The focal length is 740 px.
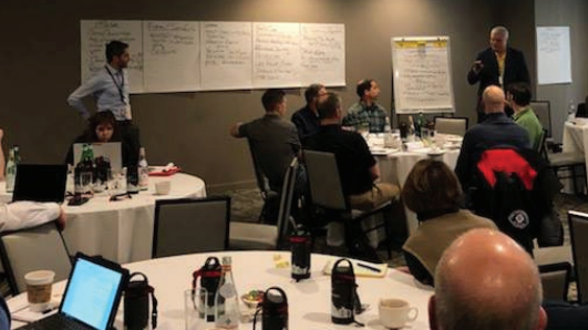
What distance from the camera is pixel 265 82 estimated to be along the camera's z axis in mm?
8643

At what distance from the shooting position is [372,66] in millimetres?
9410

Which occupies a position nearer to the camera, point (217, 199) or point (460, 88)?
point (217, 199)

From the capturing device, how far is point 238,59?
8.45 metres

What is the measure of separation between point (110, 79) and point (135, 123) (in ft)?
4.10

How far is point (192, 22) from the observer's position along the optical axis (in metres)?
8.14

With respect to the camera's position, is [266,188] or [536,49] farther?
[536,49]

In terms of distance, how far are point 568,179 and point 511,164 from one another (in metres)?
3.79

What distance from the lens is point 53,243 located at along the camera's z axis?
3.22 m

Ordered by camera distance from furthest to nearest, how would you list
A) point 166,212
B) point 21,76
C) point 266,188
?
point 21,76, point 266,188, point 166,212

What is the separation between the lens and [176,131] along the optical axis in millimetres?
8190

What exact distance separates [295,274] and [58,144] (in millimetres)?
5531

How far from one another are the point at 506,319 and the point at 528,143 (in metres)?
3.56

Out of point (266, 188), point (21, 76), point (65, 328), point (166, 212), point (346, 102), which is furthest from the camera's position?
point (346, 102)

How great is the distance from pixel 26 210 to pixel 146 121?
4.75 meters

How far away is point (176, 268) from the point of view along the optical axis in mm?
3007

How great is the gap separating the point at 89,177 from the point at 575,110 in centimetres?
735

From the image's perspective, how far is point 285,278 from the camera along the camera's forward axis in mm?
2830

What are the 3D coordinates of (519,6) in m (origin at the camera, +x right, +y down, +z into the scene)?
(3.15, -2.21, 10.10)

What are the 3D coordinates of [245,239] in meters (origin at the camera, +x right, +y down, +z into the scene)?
(-0.29, 0.45, 4.50)

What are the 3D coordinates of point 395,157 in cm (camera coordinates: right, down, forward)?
(81, -6, 586)

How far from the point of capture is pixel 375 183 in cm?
551

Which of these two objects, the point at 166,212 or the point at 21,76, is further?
the point at 21,76
